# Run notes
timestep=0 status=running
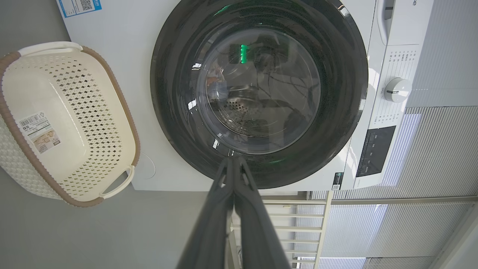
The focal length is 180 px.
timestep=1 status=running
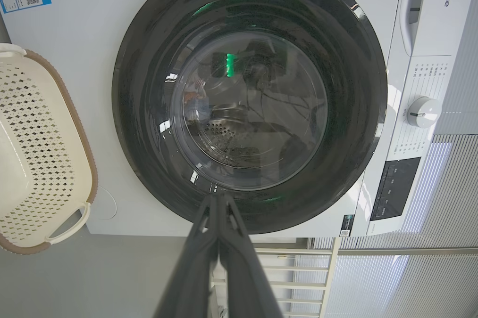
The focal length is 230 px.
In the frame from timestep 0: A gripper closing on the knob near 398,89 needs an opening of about 4.9 centimeters.
